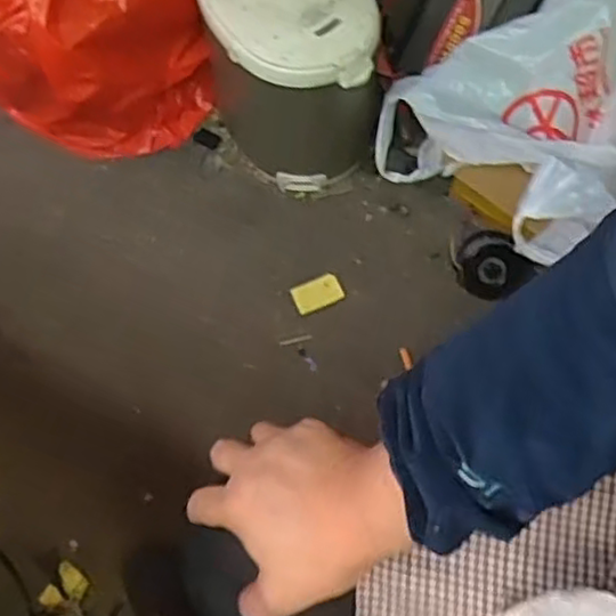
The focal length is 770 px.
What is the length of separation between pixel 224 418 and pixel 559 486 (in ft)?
2.564

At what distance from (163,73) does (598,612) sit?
3.240ft

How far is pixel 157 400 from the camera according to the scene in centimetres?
112.3

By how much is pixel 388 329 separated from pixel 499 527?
2.374 ft

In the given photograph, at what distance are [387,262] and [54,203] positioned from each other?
532mm

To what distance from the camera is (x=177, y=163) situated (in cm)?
123.9

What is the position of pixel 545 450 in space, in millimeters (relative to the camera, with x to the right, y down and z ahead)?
(108, 64, 348)

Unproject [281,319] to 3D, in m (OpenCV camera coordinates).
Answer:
(-0.039, 0.017, 1.146)

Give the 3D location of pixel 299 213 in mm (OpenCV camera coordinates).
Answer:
(-13, -149, 1211)

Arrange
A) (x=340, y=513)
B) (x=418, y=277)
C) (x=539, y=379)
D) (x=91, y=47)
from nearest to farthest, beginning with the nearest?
(x=539, y=379) → (x=340, y=513) → (x=91, y=47) → (x=418, y=277)

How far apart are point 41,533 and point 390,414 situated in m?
0.754

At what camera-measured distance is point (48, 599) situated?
1.000 meters

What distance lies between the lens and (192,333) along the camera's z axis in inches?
45.11

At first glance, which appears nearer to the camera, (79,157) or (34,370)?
(34,370)

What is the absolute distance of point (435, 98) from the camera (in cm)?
98.7

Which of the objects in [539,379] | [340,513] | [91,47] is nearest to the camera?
[539,379]

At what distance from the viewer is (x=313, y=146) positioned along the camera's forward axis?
1199 mm

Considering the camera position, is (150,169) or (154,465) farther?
(150,169)

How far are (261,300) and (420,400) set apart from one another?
29.65 inches

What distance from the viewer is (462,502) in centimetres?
40.1

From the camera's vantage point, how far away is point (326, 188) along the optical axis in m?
1.221

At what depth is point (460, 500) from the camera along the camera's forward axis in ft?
1.312

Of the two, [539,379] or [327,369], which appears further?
[327,369]
